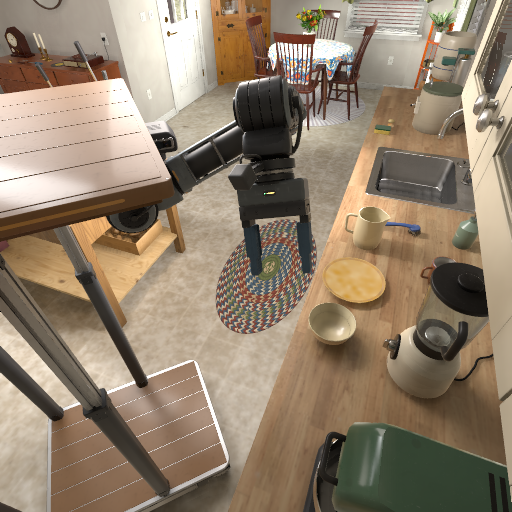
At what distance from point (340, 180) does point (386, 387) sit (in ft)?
9.212

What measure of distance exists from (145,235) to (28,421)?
1259mm

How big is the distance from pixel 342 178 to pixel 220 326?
6.962ft

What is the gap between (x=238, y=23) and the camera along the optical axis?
523.6 cm

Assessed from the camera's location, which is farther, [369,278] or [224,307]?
[224,307]

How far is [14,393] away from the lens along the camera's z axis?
1891 millimetres

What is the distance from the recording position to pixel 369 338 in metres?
1.055

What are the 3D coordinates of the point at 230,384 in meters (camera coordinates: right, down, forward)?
(-0.143, 0.721, 1.904)

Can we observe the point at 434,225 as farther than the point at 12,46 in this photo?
No

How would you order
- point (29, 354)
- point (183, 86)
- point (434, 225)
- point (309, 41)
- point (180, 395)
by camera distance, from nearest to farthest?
point (434, 225) → point (180, 395) → point (29, 354) → point (309, 41) → point (183, 86)

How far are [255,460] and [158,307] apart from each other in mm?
1643

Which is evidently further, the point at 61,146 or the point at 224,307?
the point at 224,307

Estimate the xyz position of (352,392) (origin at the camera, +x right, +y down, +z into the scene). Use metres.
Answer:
(0.265, 0.375, 0.932)

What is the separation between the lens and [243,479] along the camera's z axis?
788 mm

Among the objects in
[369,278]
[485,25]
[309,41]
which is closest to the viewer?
[369,278]

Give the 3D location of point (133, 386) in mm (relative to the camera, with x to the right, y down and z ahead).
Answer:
(-636, 677, 1760)

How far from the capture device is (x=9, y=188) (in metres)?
0.505

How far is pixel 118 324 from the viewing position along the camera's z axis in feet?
4.636

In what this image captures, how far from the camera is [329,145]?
4039 mm

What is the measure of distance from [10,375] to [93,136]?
1.189 metres

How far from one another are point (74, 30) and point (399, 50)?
435.4cm

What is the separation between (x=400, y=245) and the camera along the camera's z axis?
1366 millimetres

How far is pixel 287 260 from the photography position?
2.616 metres
